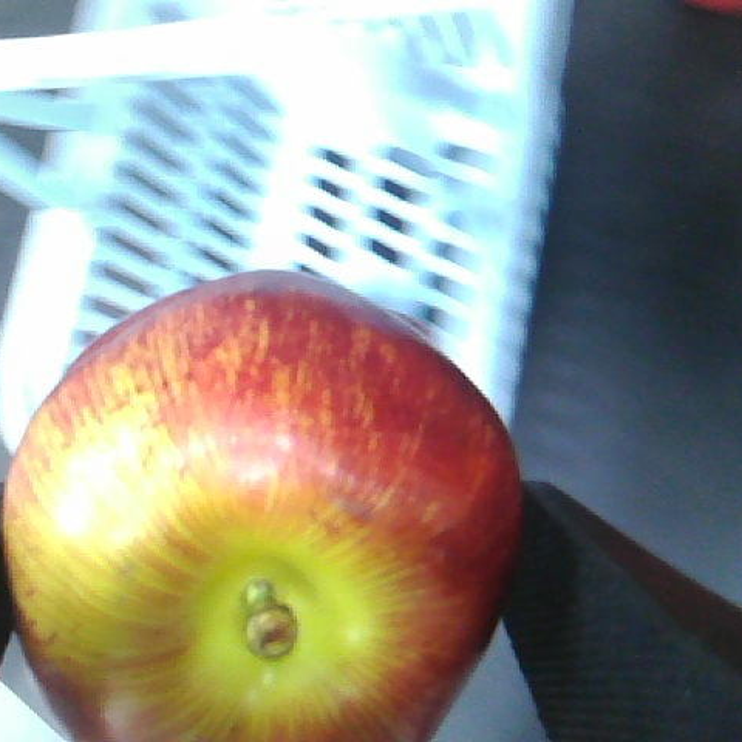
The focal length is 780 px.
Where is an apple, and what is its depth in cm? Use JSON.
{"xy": [262, 501], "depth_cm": 9.3}
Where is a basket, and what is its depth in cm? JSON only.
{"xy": [362, 146], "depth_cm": 40.1}
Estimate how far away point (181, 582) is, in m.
0.094
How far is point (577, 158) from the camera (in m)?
0.383
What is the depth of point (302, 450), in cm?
9.4
